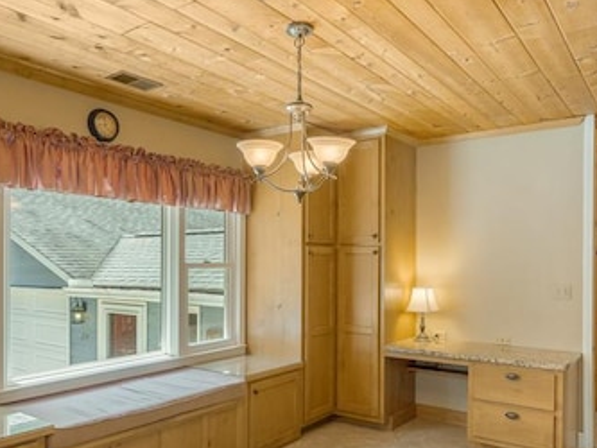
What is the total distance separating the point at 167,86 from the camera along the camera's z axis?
3.37m

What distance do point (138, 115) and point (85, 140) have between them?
56 cm

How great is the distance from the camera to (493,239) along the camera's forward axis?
4394 mm

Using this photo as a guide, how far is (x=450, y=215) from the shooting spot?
4.59m

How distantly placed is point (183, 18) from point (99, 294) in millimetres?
1913

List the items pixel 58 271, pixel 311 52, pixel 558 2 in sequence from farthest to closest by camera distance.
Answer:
pixel 58 271, pixel 311 52, pixel 558 2

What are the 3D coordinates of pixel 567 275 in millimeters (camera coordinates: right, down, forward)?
(2010, 391, 4057)

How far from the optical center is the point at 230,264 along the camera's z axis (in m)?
4.35

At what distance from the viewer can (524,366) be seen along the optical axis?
3.52m

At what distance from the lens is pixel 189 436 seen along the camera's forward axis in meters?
3.14

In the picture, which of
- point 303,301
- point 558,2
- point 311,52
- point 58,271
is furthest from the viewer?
point 303,301

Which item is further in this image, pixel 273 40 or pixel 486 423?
pixel 486 423

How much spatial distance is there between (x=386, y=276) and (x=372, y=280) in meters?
0.12

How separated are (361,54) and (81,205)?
196 centimetres

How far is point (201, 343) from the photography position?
4.10m

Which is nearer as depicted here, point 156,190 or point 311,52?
point 311,52

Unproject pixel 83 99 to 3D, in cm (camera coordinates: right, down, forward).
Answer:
(-130, -74, 334)

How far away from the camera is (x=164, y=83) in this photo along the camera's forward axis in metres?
3.30

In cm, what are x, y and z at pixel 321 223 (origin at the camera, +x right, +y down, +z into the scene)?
(19, 0, 435)

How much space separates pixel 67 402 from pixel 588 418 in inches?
138

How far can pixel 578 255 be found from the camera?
402cm

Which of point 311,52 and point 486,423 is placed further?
point 486,423

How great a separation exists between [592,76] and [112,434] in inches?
129
